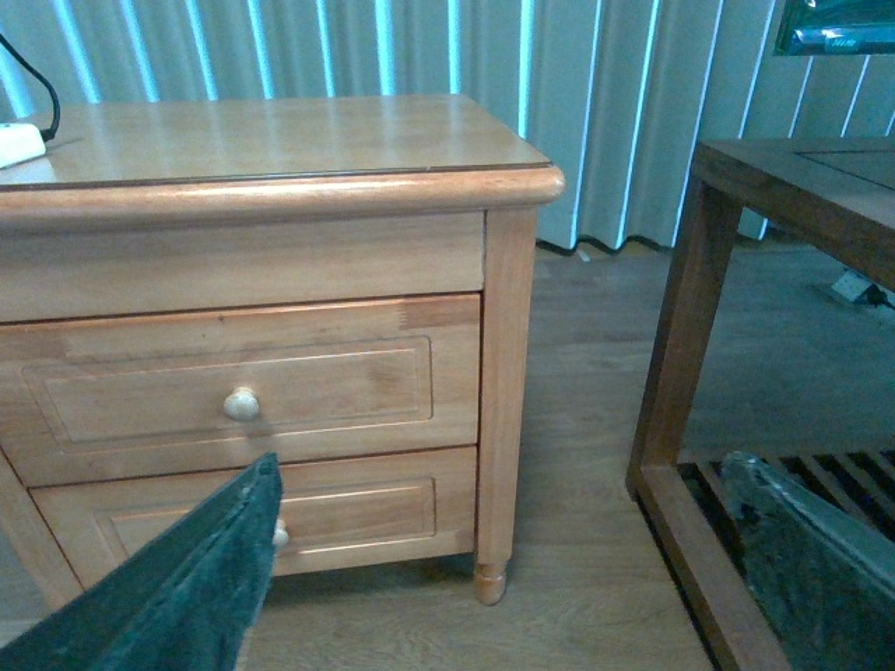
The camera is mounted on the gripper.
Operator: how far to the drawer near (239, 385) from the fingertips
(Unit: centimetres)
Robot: 36.3
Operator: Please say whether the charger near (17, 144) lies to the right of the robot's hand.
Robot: no
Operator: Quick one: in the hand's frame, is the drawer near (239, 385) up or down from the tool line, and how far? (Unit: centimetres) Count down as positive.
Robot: 17.0
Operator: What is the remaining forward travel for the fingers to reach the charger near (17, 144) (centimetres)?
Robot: 32.2
